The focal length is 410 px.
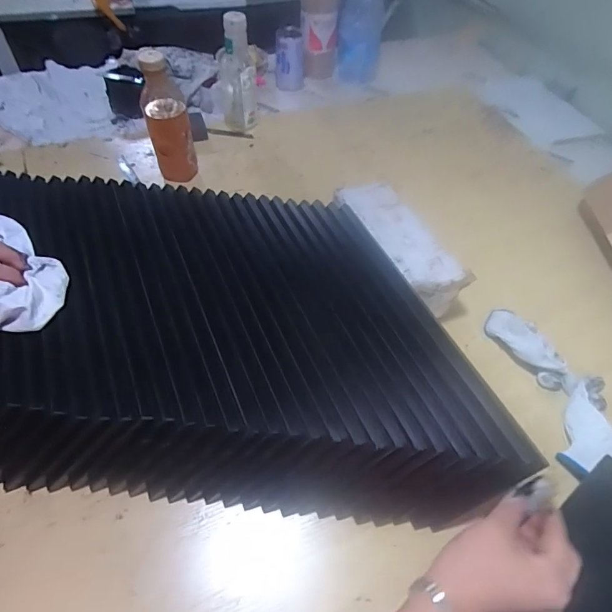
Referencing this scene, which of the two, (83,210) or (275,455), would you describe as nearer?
(275,455)

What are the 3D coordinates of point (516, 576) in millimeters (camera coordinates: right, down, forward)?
(152, 196, 300)

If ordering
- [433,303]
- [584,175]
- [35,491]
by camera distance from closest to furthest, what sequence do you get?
[35,491]
[433,303]
[584,175]

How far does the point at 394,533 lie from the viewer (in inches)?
17.68

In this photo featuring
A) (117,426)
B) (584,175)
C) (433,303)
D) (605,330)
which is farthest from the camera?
(584,175)

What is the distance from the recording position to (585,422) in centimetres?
50.4

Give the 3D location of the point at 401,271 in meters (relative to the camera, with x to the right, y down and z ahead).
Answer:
(0.124, -0.044, 0.534)

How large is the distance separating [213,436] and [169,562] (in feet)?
0.461

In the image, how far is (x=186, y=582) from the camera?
1.341 feet

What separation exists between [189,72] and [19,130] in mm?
392

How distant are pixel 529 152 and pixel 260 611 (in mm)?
959

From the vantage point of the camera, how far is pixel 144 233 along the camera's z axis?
1.852 ft

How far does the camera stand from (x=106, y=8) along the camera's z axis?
4.286 ft

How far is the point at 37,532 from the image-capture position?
42.6 centimetres

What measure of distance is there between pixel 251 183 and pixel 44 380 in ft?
1.791

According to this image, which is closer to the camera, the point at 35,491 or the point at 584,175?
the point at 35,491

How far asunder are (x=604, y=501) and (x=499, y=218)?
1.692ft

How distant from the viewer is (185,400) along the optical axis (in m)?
0.423

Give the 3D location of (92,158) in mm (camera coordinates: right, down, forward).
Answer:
(-423, -292, 818)

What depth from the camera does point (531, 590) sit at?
0.296 m

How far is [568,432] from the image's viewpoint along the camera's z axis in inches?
19.71

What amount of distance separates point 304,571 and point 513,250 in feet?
2.011

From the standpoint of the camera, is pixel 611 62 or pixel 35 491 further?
pixel 611 62
